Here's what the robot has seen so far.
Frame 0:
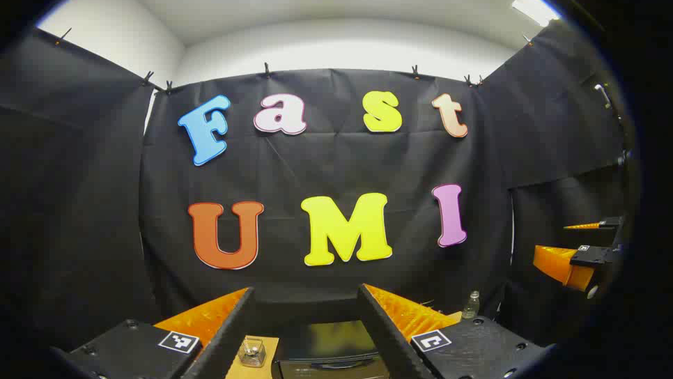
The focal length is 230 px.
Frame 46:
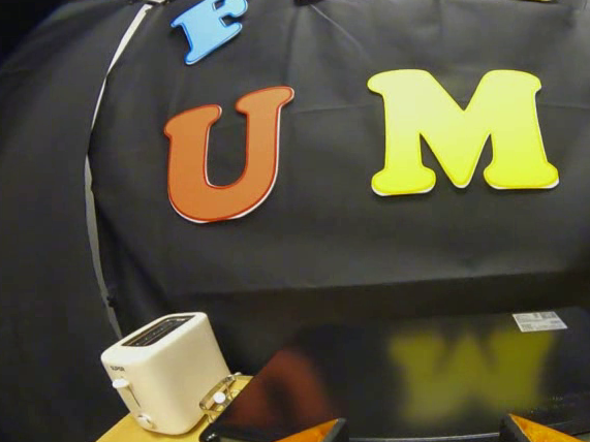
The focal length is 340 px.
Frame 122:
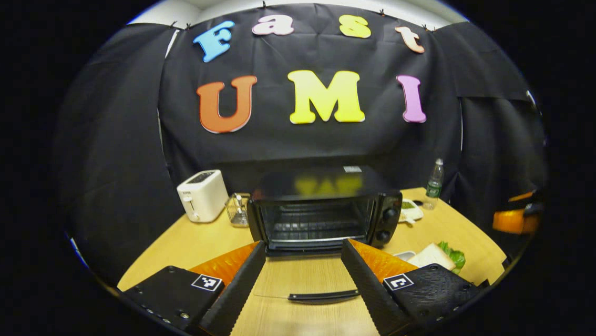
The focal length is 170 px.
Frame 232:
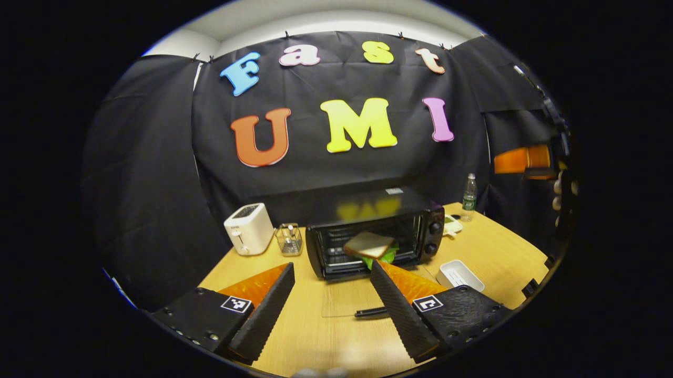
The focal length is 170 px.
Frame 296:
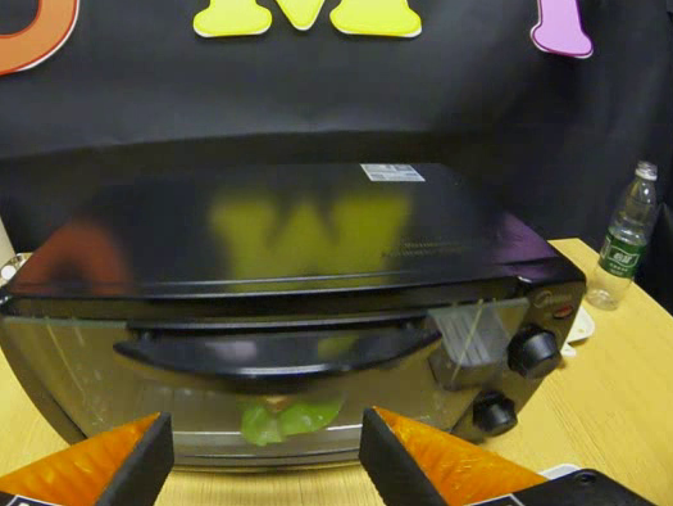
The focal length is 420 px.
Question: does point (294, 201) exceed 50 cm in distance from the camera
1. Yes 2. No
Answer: 2

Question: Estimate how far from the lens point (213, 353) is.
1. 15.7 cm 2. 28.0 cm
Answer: 1

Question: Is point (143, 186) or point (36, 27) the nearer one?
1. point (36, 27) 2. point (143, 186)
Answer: 2

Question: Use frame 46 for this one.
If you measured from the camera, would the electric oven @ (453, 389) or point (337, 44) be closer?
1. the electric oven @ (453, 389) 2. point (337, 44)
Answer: 1

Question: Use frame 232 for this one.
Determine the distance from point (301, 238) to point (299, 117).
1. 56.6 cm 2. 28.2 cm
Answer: 1

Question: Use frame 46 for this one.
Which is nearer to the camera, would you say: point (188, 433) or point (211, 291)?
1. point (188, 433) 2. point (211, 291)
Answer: 1

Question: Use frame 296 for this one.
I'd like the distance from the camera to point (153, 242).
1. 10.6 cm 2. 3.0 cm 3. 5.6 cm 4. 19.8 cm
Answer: 4

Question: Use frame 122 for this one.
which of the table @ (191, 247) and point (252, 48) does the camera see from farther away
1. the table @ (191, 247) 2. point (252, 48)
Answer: 2

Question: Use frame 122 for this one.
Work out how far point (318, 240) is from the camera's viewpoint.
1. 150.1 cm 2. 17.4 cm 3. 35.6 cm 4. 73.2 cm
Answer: 3

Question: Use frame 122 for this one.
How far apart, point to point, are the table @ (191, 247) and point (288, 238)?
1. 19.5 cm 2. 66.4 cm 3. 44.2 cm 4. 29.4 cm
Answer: 4

